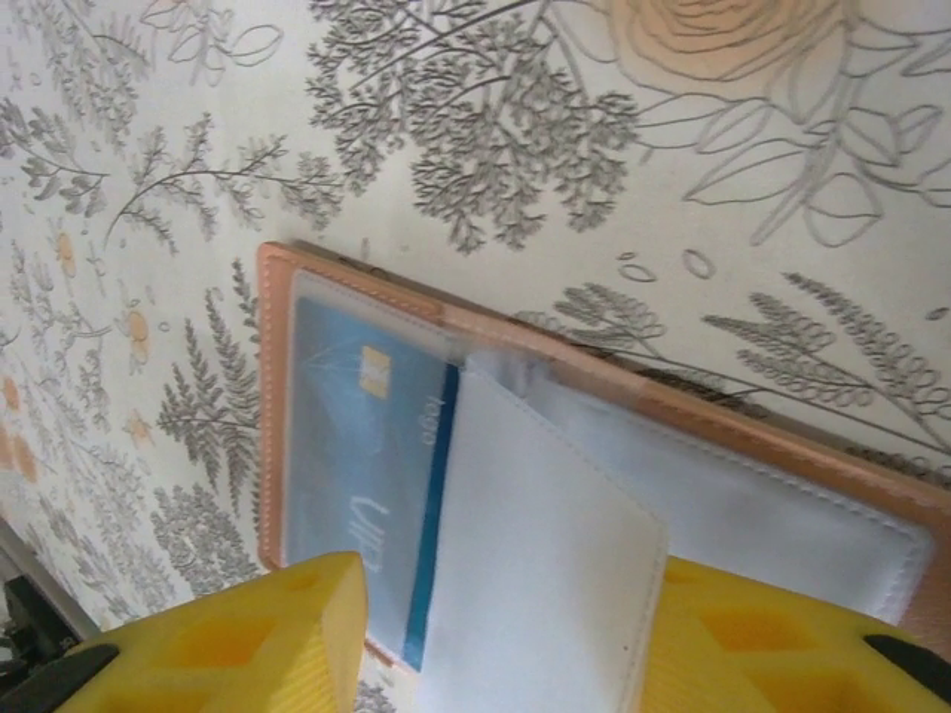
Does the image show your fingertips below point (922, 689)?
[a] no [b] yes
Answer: [a]
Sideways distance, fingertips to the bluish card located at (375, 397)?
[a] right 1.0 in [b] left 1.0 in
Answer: [b]
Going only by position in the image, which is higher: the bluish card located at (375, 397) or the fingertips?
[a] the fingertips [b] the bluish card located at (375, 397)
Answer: [b]
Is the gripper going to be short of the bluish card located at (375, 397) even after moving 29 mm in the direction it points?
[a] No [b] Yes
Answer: [b]
